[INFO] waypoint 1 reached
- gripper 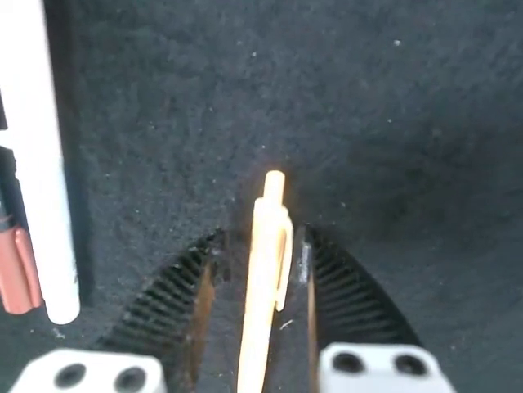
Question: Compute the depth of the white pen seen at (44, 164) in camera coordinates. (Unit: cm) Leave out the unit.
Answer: 10.8

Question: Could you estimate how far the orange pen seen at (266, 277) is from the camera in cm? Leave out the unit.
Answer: 12.5

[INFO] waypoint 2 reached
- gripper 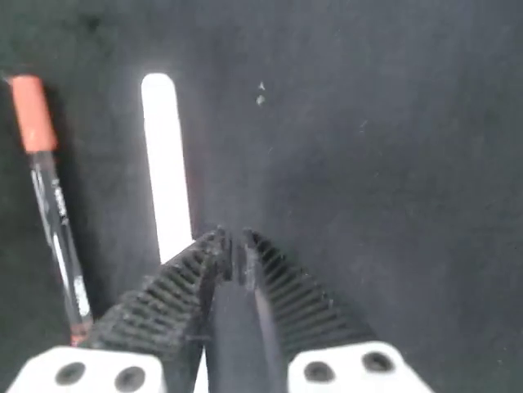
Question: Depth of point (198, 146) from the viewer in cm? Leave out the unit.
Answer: 13.9

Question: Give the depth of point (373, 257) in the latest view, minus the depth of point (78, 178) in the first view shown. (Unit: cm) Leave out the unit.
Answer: 2.8

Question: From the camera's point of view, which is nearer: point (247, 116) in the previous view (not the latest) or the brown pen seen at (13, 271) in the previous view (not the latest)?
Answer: point (247, 116) in the previous view (not the latest)

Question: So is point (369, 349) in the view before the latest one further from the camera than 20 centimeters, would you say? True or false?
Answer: false

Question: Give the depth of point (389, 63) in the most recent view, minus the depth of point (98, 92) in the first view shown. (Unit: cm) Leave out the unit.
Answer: 2.7

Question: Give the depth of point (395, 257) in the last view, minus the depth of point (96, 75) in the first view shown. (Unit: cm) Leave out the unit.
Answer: 4.5

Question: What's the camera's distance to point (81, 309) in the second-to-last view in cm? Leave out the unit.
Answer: 15.1

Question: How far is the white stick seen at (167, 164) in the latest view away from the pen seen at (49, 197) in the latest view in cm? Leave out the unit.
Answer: 4.4

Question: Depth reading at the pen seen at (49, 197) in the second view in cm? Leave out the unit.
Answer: 13.6

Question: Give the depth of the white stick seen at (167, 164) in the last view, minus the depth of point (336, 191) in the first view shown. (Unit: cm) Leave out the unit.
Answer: 2.2

